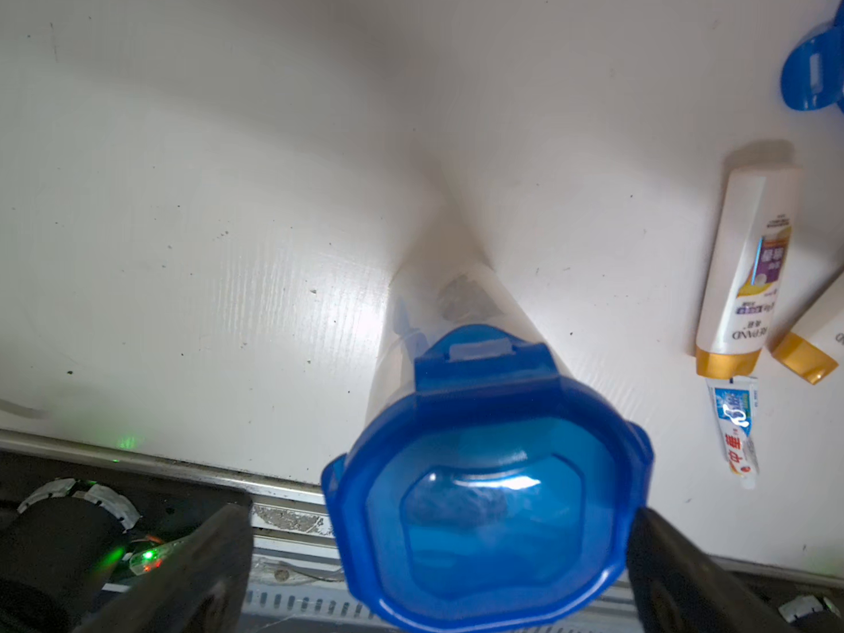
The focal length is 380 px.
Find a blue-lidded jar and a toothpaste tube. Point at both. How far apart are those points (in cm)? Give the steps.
Blue-lidded jar: at (484, 491), depth ~ 9.0 cm
Toothpaste tube: at (733, 393), depth ~ 26.0 cm
Difference in the image plane ~ 18.9 cm
Depth difference = 26.0 - 9.0 = 17.0 cm
Distance = sqrt(difference in the image plane**2 + depth difference**2) = sqrt(18.9**2 + 17.0**2) = 25.4 cm
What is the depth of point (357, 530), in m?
0.092
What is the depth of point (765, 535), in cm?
33.2
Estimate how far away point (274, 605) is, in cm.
31.1
